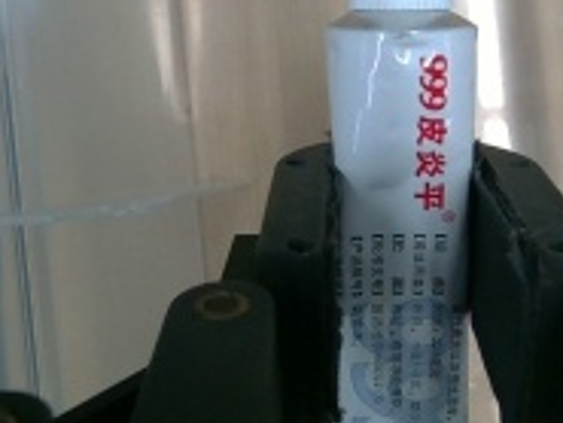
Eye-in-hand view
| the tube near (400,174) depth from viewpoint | 9.1 cm |
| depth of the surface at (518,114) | 17.0 cm |
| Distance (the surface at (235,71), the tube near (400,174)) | 9.5 cm |
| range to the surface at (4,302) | 18.7 cm |
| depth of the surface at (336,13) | 17.2 cm |
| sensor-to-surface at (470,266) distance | 9.8 cm |
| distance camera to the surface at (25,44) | 18.0 cm |
